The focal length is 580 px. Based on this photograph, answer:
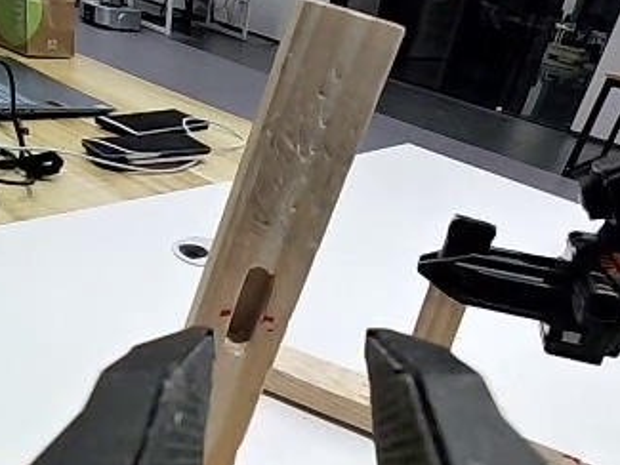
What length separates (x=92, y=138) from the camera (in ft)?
2.67

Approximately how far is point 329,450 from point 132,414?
0.29m

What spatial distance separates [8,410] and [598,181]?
33.4 cm

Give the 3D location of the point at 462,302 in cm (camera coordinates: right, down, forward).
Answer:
(8.3, 3.8, 31.5)

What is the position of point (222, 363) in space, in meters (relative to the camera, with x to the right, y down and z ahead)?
(-0.034, 0.050, 0.218)

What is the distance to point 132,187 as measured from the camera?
26.71 inches

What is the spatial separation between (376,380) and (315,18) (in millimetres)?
145

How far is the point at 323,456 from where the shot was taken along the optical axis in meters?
0.33

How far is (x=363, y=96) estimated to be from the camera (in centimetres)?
20.9

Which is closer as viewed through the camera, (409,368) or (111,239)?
(409,368)

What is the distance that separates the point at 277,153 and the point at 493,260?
0.16m

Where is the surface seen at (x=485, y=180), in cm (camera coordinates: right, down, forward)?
(29.3, -8.4, 100.6)

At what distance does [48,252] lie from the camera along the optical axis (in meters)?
0.48

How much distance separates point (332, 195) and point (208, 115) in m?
0.88

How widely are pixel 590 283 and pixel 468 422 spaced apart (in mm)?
250

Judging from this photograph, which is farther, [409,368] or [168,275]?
[168,275]

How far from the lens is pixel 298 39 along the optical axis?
20.1 cm

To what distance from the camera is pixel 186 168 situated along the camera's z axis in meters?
0.77

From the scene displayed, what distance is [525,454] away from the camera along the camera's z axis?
63mm

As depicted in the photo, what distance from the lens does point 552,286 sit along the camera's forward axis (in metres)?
0.30
